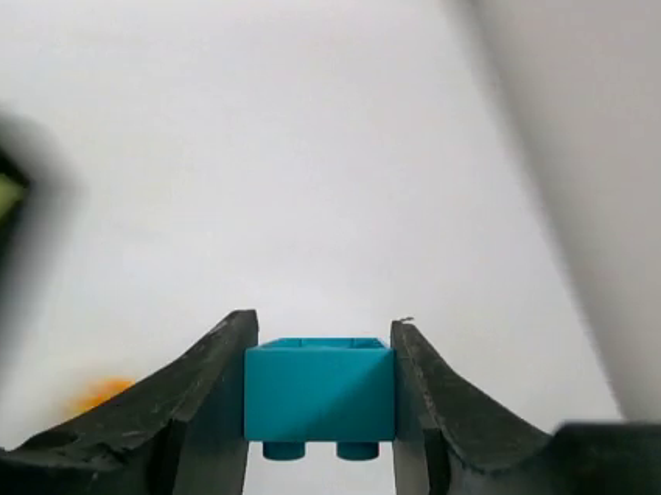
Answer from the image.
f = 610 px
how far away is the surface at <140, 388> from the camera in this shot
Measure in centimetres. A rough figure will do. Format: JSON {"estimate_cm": 10}
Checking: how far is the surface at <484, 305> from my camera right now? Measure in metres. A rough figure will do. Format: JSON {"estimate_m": 0.68}
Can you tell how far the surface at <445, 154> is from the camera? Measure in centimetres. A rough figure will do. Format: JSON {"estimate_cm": 72}
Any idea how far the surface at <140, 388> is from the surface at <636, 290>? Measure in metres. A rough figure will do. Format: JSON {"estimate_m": 0.82}
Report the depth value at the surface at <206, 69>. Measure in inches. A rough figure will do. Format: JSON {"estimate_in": 22}
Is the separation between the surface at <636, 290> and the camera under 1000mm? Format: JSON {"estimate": true}
